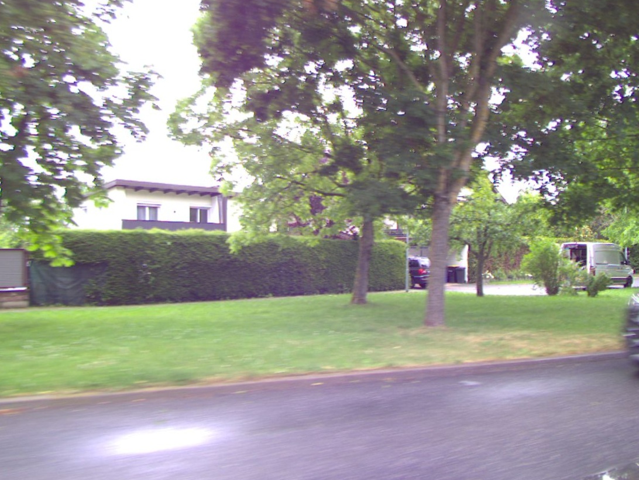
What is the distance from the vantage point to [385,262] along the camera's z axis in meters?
29.3

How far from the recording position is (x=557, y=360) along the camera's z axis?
24.9ft

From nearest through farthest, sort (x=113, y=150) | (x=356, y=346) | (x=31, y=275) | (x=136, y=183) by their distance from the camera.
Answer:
(x=356, y=346) < (x=113, y=150) < (x=31, y=275) < (x=136, y=183)

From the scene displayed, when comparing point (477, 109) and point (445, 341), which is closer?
point (445, 341)

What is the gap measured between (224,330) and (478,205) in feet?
43.3

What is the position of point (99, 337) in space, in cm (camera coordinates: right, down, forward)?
(-344, 145, 874)

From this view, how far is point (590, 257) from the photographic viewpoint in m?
31.8

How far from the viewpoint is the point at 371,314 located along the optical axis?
42.9 feet

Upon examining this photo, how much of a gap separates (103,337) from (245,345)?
2634 mm

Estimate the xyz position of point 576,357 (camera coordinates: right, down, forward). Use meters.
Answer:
(3.28, 1.45, 7.67)

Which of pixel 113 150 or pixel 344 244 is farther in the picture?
pixel 344 244

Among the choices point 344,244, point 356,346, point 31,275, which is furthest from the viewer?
point 344,244

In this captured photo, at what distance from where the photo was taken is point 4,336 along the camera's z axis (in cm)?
941

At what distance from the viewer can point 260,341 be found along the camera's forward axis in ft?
25.6

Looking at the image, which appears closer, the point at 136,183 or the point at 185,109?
the point at 185,109

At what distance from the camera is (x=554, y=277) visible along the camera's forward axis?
79.3 ft

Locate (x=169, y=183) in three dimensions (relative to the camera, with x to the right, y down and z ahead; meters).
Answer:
(-9.52, -3.42, 36.01)

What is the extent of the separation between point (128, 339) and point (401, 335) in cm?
412

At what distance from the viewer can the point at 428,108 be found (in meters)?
10.1

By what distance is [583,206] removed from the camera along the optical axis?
54.7 ft

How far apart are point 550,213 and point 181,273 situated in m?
12.6

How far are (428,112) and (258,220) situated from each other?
31.0ft

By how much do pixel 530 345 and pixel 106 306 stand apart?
1301 cm
